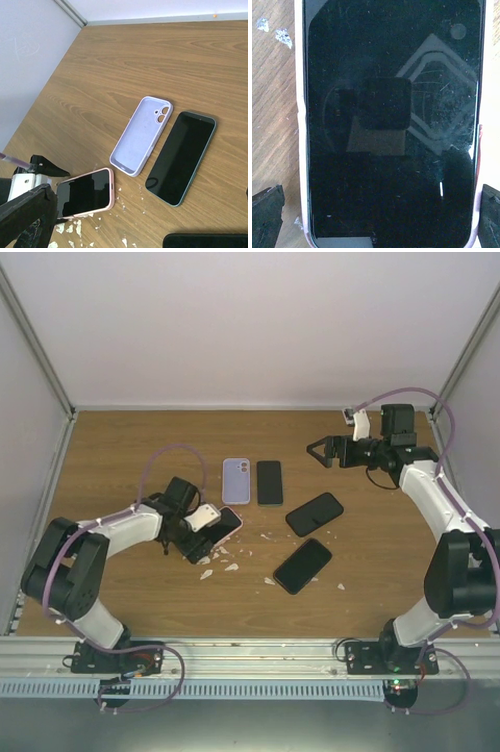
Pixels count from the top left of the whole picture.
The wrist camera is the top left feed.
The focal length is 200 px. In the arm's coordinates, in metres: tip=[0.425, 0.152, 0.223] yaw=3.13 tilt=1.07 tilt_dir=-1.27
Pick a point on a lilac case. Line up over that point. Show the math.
Lilac case: pixel (141, 135)
Where the gripper would land: (234, 222)
Gap right in the picture ~ -0.137 m
Gap up in the picture ~ 0.155 m
Picture right, in the arm's axes = (cos(yaw), sin(yaw)) = (cos(3.13), sin(3.13)) = (-1.000, 0.012)
Picture up, in the arm's axes = (-sin(yaw), cos(yaw)) = (-0.012, -1.000)
Move = gap right * picture right + gap up * picture up = -0.137 * (-1.000, 0.012) + 0.155 * (-0.012, -1.000) = (0.135, -0.157) m
Target = tip + move = (0.425, 0.152) + (0.135, -0.157) = (0.560, -0.005) m
Length of the move = sqrt(0.135**2 + (-0.157)**2) = 0.207 m
Lined up already (within 0.02 m)? 0.207 >= 0.02, so no
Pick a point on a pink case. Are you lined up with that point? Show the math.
Pink case: pixel (85, 194)
Where the gripper would land: (234, 222)
Gap right in the picture ~ -0.259 m
Gap up in the picture ~ 0.060 m
Picture right, in the arm's axes = (cos(yaw), sin(yaw)) = (cos(3.13), sin(3.13)) = (-1.000, 0.012)
Picture up, in the arm's axes = (-sin(yaw), cos(yaw)) = (-0.012, -1.000)
Move = gap right * picture right + gap up * picture up = -0.259 * (-1.000, 0.012) + 0.060 * (-0.012, -1.000) = (0.258, -0.063) m
Target = tip + move = (0.425, 0.152) + (0.258, -0.063) = (0.683, 0.089) m
Length of the move = sqrt(0.258**2 + (-0.063)**2) = 0.266 m
Lined up (within 0.02 m)? 0.266 >= 0.02, so no
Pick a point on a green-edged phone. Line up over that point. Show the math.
Green-edged phone: pixel (181, 156)
Where the gripper would land: (234, 222)
Gap right in the picture ~ -0.059 m
Gap up in the picture ~ 0.096 m
Picture right, in the arm's axes = (cos(yaw), sin(yaw)) = (cos(3.13), sin(3.13)) = (-1.000, 0.012)
Picture up, in the arm's axes = (-sin(yaw), cos(yaw)) = (-0.012, -1.000)
Move = gap right * picture right + gap up * picture up = -0.059 * (-1.000, 0.012) + 0.096 * (-0.012, -1.000) = (0.058, -0.097) m
Target = tip + move = (0.425, 0.152) + (0.058, -0.097) = (0.483, 0.055) m
Length of the move = sqrt(0.058**2 + (-0.097)**2) = 0.113 m
Lined up already (within 0.02 m)? 0.113 >= 0.02, so no
